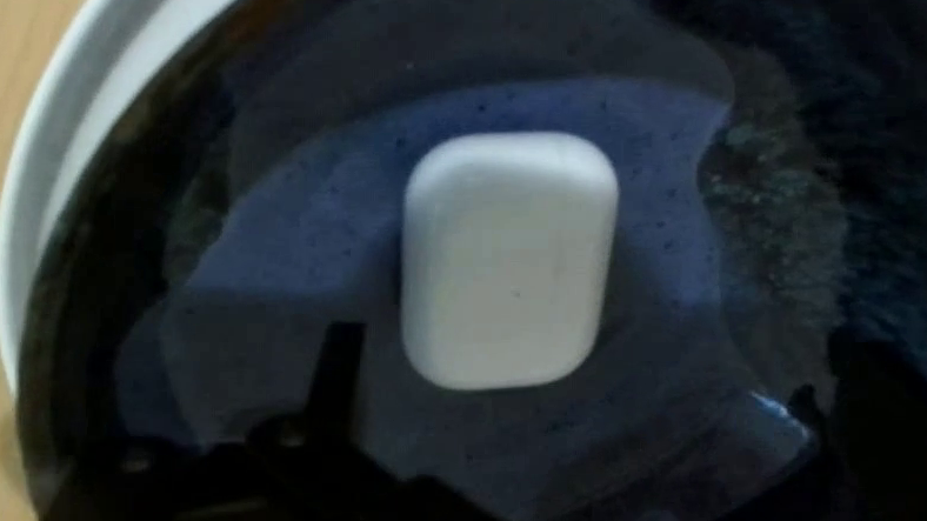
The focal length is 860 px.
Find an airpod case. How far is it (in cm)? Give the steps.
Pixel: (509, 259)
Opposite edges: (401, 259), (609, 263)
Span in pixels = sqrt((609 - 401)^2 + (263 - 259)^2) = 208 px
Physical span ≈ 4.5 cm
Distance from the camera = focal length * physical span / span in pixels = 860 * 4.5 / 208 = 18.6 cm
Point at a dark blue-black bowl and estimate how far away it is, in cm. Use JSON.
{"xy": [925, 176], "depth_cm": 15.7}
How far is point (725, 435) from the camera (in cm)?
22.3
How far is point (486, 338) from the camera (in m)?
0.192
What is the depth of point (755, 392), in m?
0.216
